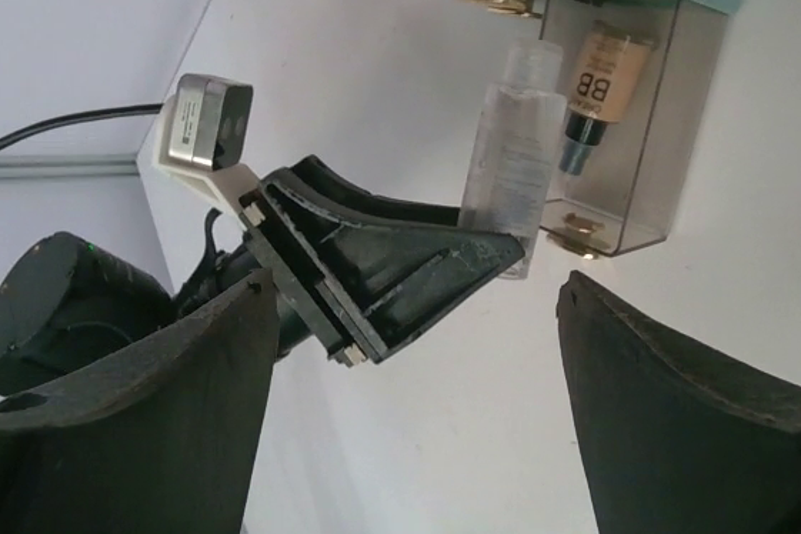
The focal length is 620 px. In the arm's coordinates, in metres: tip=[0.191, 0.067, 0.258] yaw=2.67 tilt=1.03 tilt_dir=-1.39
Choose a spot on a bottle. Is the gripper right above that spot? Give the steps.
Bottle: pixel (519, 136)
Going straight down, the gripper lands at: (759, 196)
Error right in the picture ≈ -0.073 m
Error up in the picture ≈ 0.033 m
Picture right, in the arm's axes = (cos(yaw), sin(yaw)) = (cos(2.67), sin(2.67)) = (-0.891, 0.454)
Picture up, in the arm's axes = (-sin(yaw), cos(yaw)) = (-0.454, -0.891)
Move = error right · picture right + error up · picture up = -0.073 · (-0.891, 0.454) + 0.033 · (-0.454, -0.891) = (0.050, -0.063) m
New position = tip + move = (0.191, 0.067) + (0.050, -0.063) = (0.241, 0.004) m
Distance to move = √(0.050² + (-0.063)²) = 0.080 m
Lined up (within 0.02 m)? 0.080 ≥ 0.02, so no
